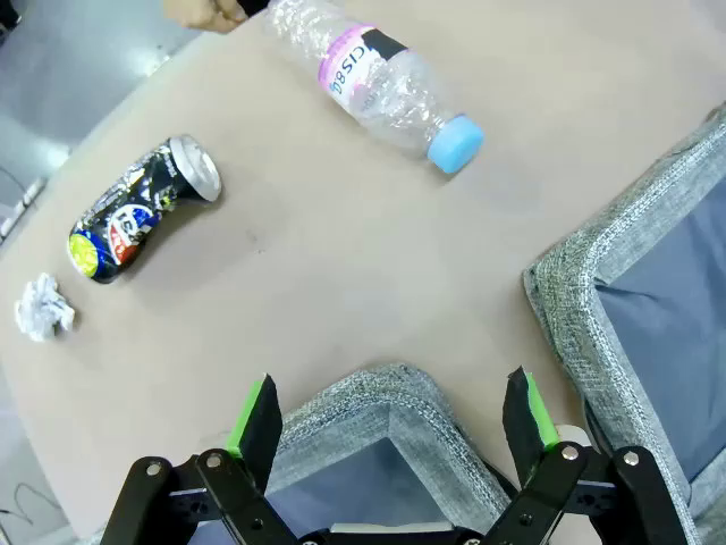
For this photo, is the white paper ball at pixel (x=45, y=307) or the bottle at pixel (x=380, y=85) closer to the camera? bottle
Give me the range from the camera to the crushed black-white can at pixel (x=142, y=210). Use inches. 9.0
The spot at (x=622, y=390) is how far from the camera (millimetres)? 137
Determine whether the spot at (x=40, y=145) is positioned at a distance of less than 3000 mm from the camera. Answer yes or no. yes
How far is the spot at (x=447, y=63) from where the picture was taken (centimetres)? 25.2
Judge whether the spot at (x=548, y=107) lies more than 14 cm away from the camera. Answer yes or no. yes
